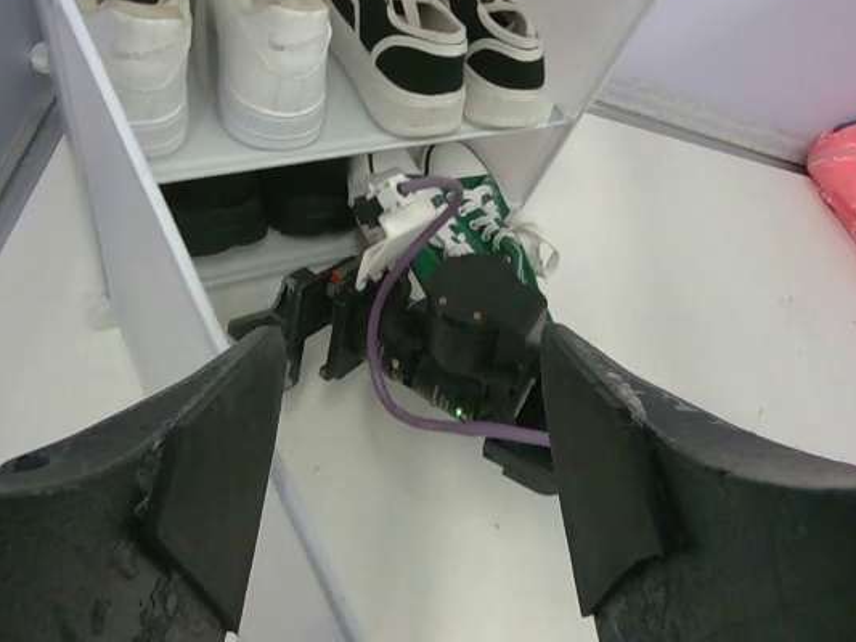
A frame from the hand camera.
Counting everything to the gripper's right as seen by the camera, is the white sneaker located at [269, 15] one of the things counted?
no
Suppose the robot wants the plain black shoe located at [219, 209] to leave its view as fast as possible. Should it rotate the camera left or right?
right
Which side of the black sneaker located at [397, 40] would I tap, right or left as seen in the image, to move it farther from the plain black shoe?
left
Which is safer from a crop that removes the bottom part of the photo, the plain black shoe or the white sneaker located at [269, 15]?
the white sneaker
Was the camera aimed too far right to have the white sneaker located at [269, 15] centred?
yes
